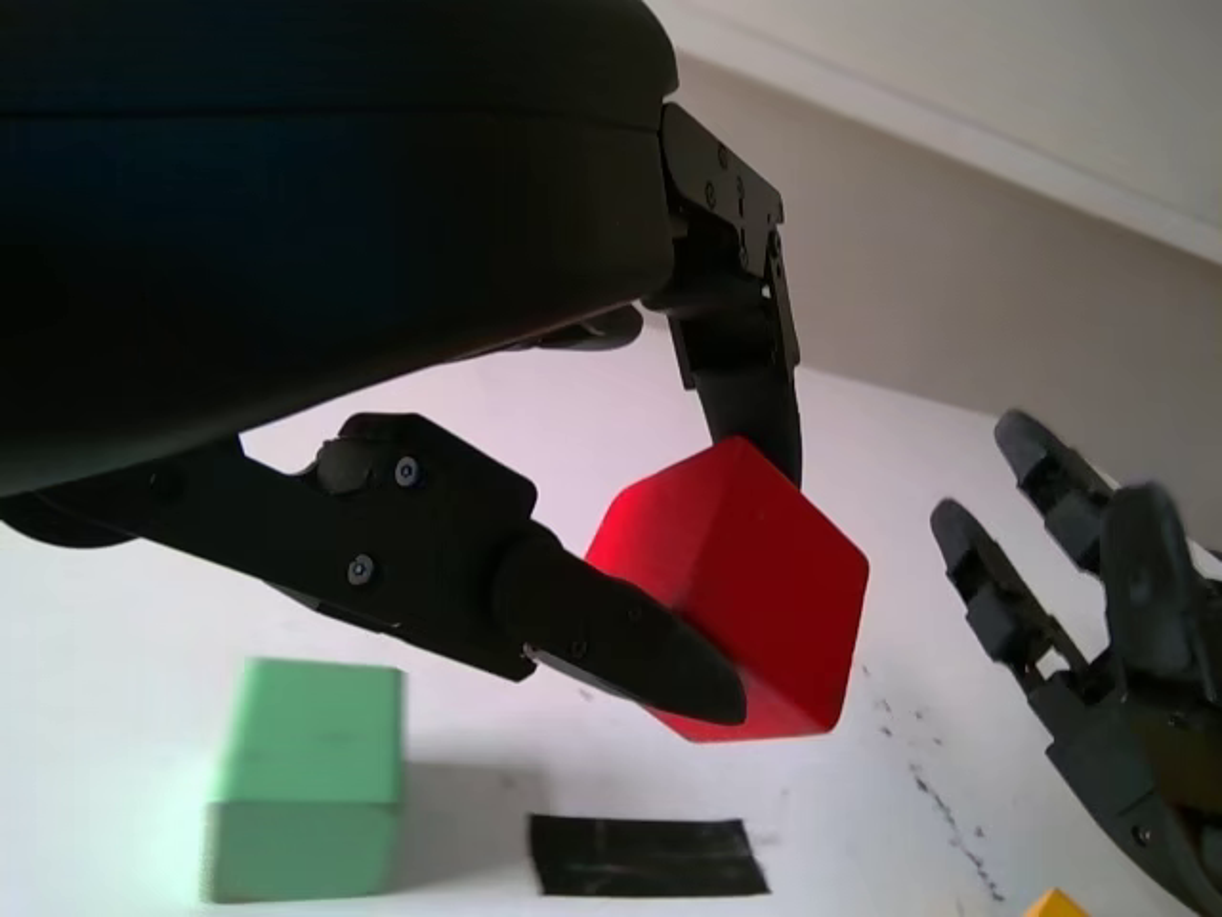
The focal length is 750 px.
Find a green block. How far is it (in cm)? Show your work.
Location: (304, 772)
Edges: (217, 778), (402, 791)
Apparent size = √((402 - 217)² + (791 - 778)²) = 185 px
Actual size ≈ 4.3 cm
Distance = focal length × actual size / apparent size = 750 × 4.3 / 185 = 17.4 cm
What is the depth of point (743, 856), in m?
0.262
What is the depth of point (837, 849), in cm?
28.1
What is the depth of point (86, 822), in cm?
19.6
